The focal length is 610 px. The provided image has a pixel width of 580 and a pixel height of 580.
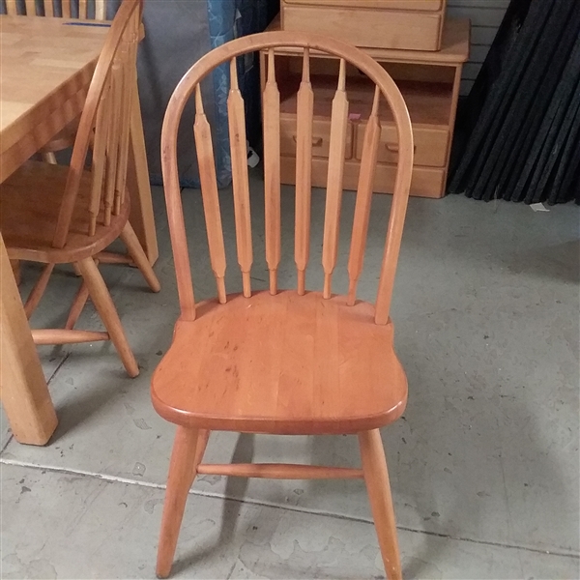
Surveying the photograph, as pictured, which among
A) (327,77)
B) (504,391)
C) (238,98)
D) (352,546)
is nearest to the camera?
(238,98)

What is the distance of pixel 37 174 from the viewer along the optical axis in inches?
63.0

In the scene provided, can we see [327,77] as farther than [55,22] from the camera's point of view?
Yes

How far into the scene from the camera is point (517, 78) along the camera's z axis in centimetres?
210

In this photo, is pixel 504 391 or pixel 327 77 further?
pixel 327 77

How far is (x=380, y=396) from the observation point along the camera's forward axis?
101 cm

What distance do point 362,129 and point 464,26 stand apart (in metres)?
0.55

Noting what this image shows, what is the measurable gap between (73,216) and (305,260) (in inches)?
24.1

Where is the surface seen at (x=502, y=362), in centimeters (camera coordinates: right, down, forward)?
(58, 20, 167)

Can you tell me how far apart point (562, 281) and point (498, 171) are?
0.54 metres

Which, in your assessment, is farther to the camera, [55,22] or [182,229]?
[55,22]

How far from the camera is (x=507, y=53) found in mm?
2137

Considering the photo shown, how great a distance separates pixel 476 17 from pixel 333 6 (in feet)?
3.00

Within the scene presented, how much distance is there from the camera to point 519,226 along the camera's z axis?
220 cm

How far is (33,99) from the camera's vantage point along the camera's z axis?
4.00 ft

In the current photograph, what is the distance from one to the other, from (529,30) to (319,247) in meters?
1.00

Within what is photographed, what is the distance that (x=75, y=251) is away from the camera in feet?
4.40

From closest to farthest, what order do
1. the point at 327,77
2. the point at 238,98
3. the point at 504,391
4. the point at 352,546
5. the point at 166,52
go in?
the point at 238,98, the point at 352,546, the point at 504,391, the point at 166,52, the point at 327,77

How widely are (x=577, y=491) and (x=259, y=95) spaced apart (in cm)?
196

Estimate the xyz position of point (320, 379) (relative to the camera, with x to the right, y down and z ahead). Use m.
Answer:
(0.05, 0.15, 1.05)

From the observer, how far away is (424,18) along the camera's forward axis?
1966mm

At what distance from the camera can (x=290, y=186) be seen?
242 cm

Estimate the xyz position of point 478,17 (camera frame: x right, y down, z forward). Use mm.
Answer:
(801, -1153, 2592)
